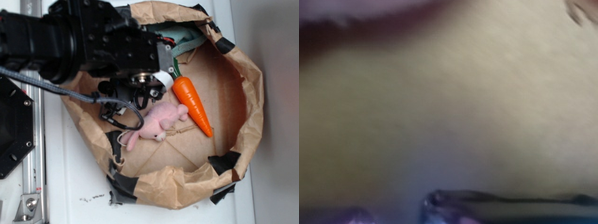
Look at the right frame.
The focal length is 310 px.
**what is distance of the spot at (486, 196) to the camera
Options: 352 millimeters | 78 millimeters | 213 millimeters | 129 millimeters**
78 millimeters

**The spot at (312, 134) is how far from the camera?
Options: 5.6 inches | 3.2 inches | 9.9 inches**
3.2 inches

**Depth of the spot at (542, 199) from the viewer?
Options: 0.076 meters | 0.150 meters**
0.076 meters

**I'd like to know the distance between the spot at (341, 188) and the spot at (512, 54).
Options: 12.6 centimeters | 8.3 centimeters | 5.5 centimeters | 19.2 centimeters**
5.5 centimeters

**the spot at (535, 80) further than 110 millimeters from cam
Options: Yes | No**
No

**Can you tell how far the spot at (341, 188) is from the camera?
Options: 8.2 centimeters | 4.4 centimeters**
8.2 centimeters

